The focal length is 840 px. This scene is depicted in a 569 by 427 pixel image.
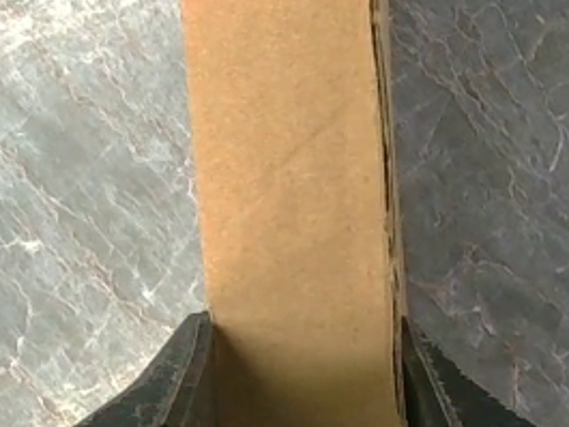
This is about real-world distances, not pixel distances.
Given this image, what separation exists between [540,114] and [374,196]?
14.3 cm

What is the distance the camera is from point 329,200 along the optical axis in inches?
4.97

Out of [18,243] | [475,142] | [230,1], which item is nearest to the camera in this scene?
[230,1]

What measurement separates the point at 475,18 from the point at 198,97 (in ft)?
0.475

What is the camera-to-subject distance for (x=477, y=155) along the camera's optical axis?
254 millimetres

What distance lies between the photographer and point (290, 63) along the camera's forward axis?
0.408 ft

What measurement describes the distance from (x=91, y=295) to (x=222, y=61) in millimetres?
165

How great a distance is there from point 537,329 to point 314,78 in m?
0.164

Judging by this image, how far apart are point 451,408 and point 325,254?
3.5 cm

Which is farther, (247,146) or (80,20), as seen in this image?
(80,20)

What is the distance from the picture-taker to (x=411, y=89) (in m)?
0.254

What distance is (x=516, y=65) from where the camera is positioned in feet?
0.816

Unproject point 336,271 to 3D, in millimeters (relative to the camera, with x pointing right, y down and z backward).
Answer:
(8, 9, -128)

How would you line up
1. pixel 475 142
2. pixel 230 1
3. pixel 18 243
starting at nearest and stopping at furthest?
1. pixel 230 1
2. pixel 475 142
3. pixel 18 243

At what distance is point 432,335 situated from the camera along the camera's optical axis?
263 millimetres

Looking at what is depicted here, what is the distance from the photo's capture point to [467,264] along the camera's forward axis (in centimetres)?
25.8

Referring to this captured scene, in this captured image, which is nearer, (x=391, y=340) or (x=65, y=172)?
(x=391, y=340)

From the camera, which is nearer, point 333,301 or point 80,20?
point 333,301

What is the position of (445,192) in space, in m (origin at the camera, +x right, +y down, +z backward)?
(0.050, -0.006, -0.256)

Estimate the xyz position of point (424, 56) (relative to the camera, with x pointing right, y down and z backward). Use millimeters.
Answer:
(42, -47, -252)

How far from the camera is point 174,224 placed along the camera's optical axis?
0.268 meters

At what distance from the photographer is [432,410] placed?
103 millimetres
